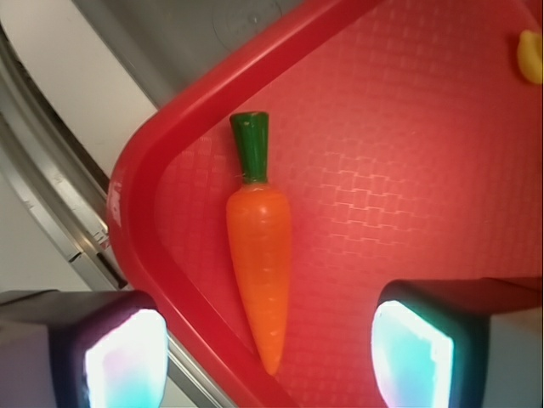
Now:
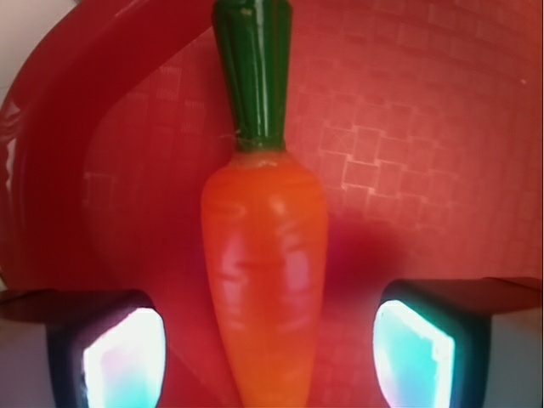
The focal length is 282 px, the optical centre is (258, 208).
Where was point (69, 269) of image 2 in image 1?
[149, 250]
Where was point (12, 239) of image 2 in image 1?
[121, 232]
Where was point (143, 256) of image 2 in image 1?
[189, 243]
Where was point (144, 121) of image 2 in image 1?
[191, 167]
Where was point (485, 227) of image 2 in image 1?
[398, 224]
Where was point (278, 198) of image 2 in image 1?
[263, 205]
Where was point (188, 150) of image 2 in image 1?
[216, 182]
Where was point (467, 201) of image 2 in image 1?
[384, 208]
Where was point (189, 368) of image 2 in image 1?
[215, 315]
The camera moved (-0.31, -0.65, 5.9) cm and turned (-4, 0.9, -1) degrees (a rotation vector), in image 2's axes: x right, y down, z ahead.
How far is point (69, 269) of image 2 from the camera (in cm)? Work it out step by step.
In image 1: (149, 250)
Lens distortion: too large to triangulate
Depth ~ 7.2 cm
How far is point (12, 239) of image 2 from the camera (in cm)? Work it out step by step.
In image 1: (121, 232)
Lens distortion: too large to triangulate
Depth ~ 6.3 cm
